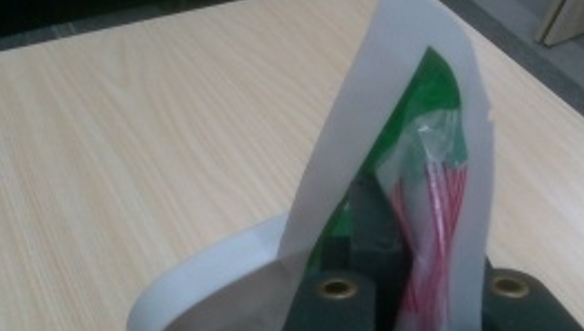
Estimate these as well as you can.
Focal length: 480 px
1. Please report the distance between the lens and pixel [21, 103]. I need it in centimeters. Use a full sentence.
In this image, the depth of pixel [21, 103] is roughly 39.1 centimeters.
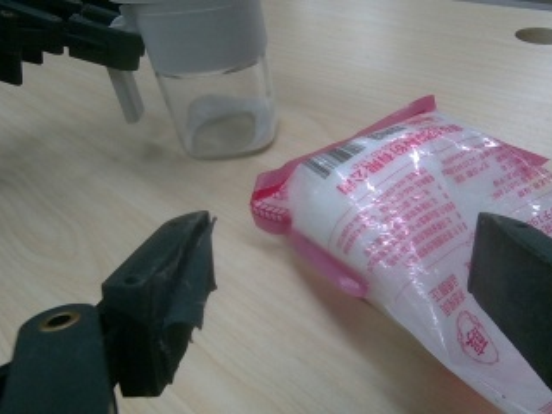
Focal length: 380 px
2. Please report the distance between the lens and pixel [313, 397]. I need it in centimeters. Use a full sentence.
In this image, the depth of pixel [313, 397] is roughly 15.4 centimeters.
